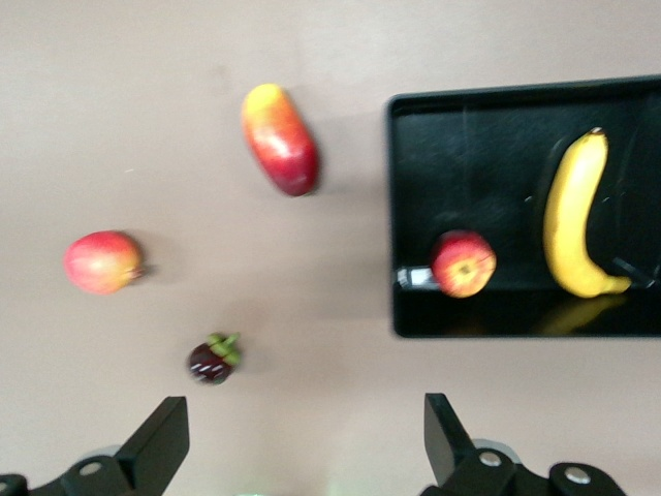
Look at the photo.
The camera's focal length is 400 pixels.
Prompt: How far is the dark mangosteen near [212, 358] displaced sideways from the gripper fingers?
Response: Maybe 15.0 cm to the left.

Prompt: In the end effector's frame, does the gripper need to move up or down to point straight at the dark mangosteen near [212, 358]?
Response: Move down.

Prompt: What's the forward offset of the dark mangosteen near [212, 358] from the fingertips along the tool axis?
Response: Still 35.2 cm.

